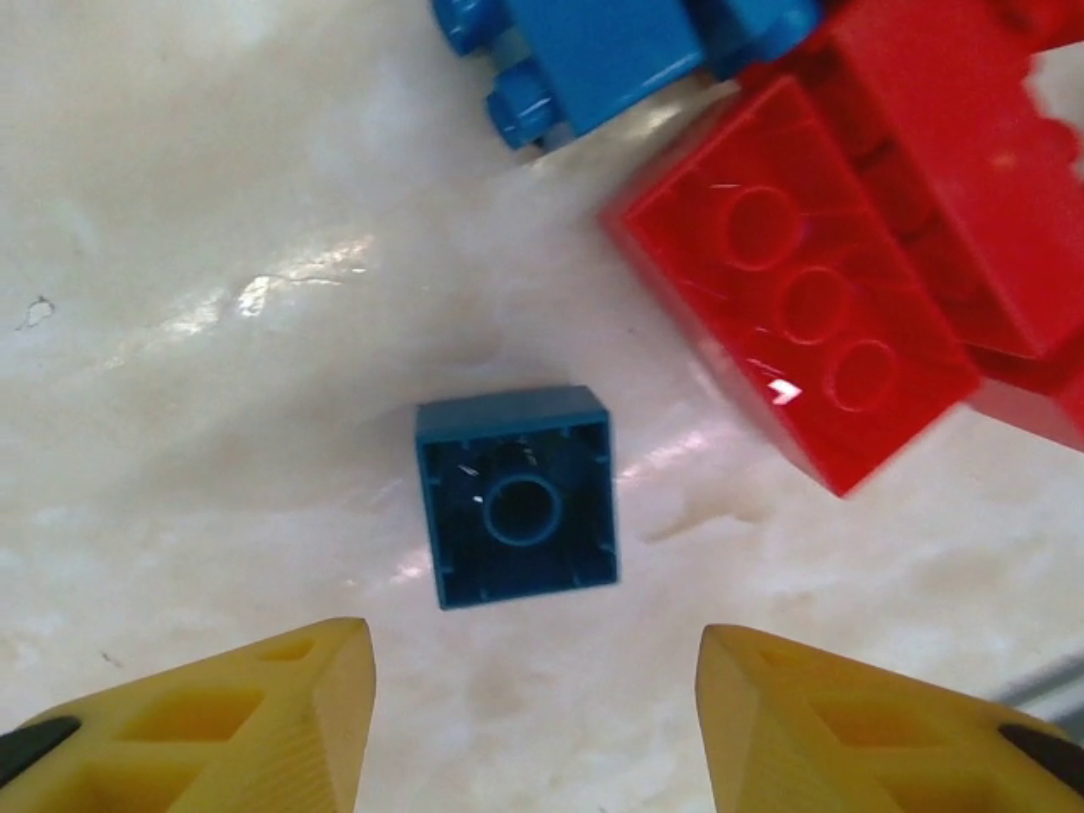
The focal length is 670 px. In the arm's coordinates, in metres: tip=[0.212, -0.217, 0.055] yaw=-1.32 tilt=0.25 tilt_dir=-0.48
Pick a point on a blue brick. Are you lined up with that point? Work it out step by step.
Blue brick: pixel (514, 464)
Spot straight below the gripper: (512, 571)
Error right in the picture ≈ 0.001 m
Error up in the picture ≈ 0.018 m
Picture right, in the arm's axes = (cos(yaw), sin(yaw)) = (cos(-1.32), sin(-1.32)) = (0.248, -0.969)
Picture up, in the arm's axes = (-sin(yaw), cos(yaw)) = (0.969, 0.248)
Move = error right × picture right + error up × picture up = 0.001 × (0.248, -0.969) + 0.018 × (0.969, 0.248) = (0.018, 0.003) m
Goal = tip + move = (0.212, -0.217) + (0.018, 0.003) = (0.230, -0.214) m
Distance to move = √(0.018² + 0.003²) = 0.018 m
Lined up (within 0.02 m)? 0.018 < 0.02, so yes
